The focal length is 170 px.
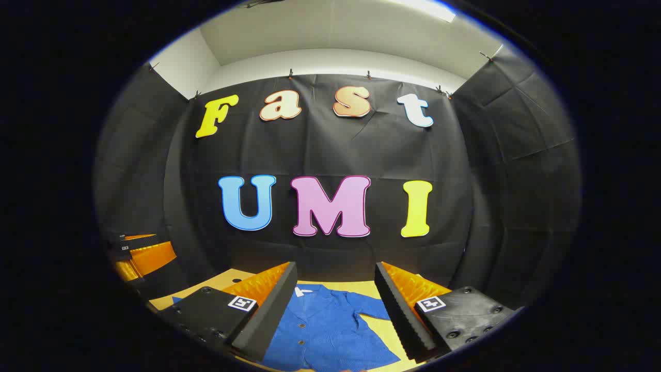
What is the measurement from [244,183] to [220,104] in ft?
2.11

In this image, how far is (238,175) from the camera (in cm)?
73.1

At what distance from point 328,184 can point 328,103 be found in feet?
1.63

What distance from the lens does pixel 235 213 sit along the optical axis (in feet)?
2.38

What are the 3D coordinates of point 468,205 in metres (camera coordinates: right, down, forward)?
(0.814, 0.101, 0.732)

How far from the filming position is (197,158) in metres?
0.71

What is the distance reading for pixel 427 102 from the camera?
802mm

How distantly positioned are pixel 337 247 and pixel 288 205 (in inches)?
12.51

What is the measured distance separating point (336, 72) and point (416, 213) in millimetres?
1101

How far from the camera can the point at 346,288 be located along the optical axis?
0.69m

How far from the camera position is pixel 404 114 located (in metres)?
0.78

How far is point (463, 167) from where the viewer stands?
29.61 inches

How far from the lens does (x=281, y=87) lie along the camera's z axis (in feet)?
2.53

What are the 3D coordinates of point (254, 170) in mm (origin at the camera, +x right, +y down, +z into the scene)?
(-372, -111, 736)
